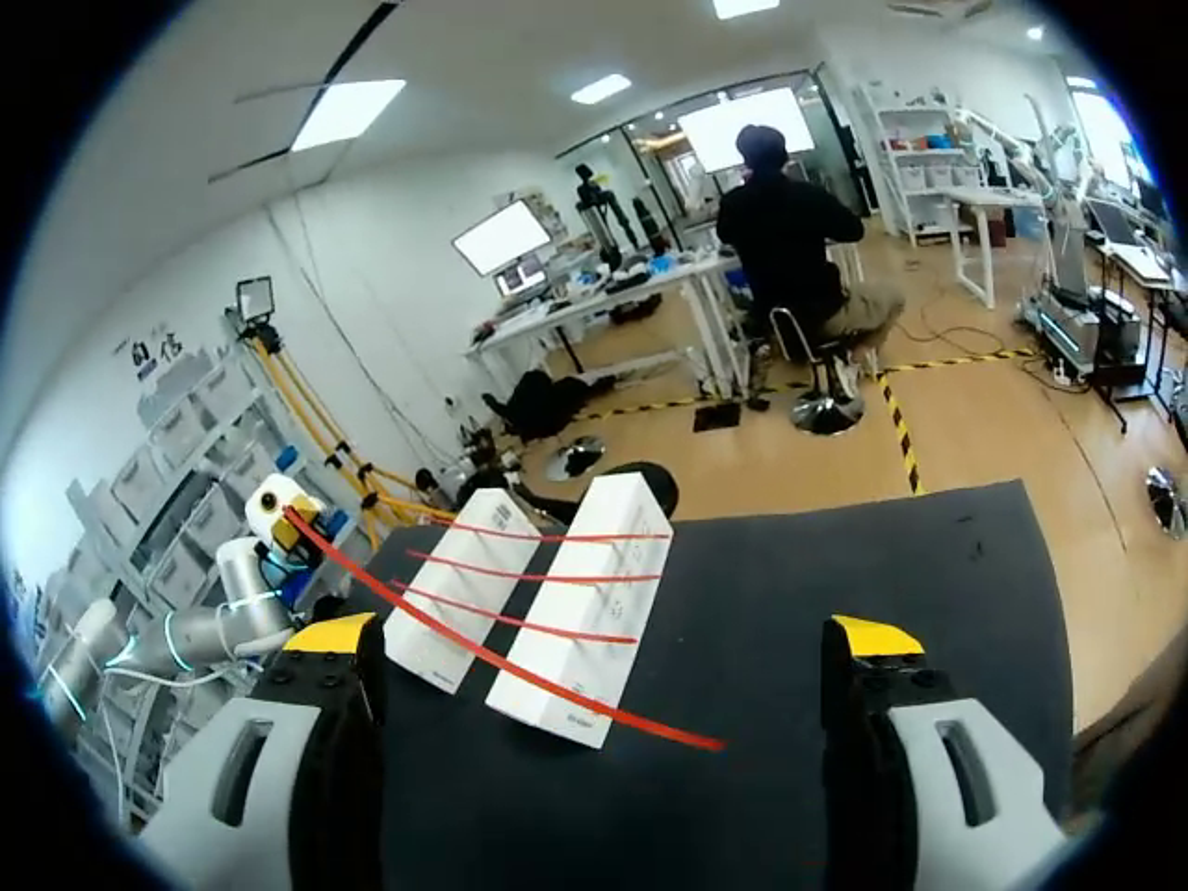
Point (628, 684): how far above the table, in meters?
0.000 m
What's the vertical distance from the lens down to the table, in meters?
0.369 m
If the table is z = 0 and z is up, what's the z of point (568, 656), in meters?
0.106 m
